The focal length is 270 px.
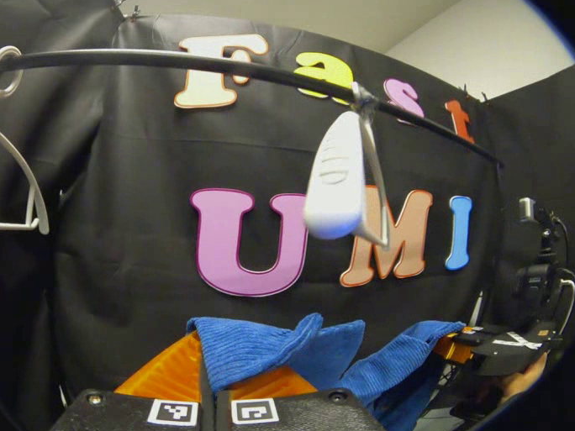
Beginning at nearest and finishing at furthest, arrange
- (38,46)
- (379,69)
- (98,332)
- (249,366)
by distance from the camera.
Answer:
(249,366) → (38,46) → (98,332) → (379,69)

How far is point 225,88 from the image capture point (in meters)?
0.623

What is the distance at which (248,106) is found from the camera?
0.635m

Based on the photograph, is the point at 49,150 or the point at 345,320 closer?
the point at 49,150

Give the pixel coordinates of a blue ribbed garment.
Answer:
[298, 355]

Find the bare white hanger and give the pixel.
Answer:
[344,179]

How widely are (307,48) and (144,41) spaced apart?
1.748 feet

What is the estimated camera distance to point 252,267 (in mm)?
601

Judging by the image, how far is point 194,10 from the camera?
1254 millimetres

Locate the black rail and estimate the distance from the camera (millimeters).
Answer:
[180,61], 175 millimeters

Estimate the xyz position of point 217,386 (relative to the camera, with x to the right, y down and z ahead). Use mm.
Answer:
(-21, 75, 82)

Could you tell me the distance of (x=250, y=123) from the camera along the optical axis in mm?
632

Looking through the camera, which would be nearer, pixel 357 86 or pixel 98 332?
pixel 357 86

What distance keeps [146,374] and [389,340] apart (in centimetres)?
78.7

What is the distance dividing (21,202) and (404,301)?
38.08 inches

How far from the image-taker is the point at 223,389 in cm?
8.1

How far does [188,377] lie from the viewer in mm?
85

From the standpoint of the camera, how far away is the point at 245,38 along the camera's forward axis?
67.0 centimetres

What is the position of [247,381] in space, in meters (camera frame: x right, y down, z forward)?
(-0.010, 0.077, 0.090)

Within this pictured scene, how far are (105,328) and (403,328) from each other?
2.647ft
